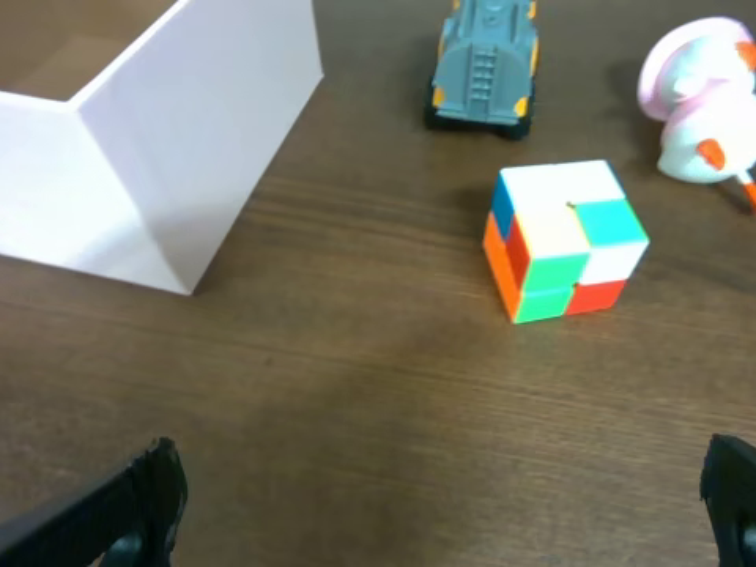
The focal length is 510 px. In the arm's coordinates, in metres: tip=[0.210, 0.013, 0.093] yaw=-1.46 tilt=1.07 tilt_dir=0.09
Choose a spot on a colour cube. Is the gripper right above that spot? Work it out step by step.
Colour cube: pixel (566, 238)
Spot straight below the gripper: (415, 559)
Gap right in the picture ≈ 0.055 m
Gap up in the picture ≈ 0.107 m
Picture right, in the arm's axes = (cos(yaw), sin(yaw)) = (cos(-1.46), sin(-1.46)) = (0.111, -0.994)
Picture up, in the arm's axes = (-sin(yaw), cos(yaw)) = (0.994, 0.111)
Move = gap right * picture right + gap up * picture up = 0.055 * (0.111, -0.994) + 0.107 * (0.994, 0.111) = (0.112, -0.043) m
Goal = tip + move = (0.210, 0.013) + (0.112, -0.043) = (0.322, -0.030) m
Length of the move = sqrt(0.112^2 + (-0.043)^2) = 0.120 m
Lined up (within 0.02 m)? 0.120 >= 0.02, so no
